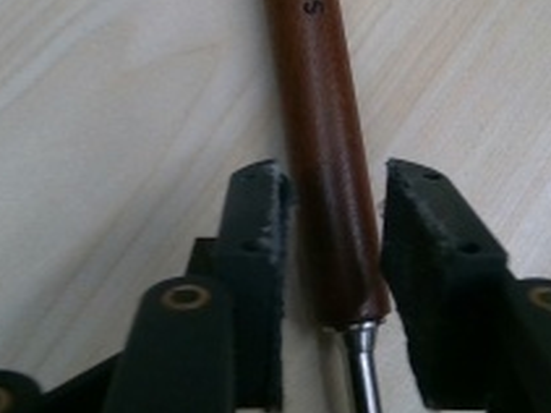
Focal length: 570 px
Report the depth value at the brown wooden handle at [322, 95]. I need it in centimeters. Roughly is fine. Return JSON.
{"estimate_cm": 11}
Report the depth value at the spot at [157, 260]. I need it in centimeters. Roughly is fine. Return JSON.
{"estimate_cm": 13}
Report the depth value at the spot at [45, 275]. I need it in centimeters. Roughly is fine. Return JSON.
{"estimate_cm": 13}
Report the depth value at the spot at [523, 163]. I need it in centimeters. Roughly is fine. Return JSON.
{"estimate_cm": 15}
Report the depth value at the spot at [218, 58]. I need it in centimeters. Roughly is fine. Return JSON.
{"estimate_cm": 14}
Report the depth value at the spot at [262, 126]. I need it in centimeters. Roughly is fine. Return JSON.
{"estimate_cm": 14}
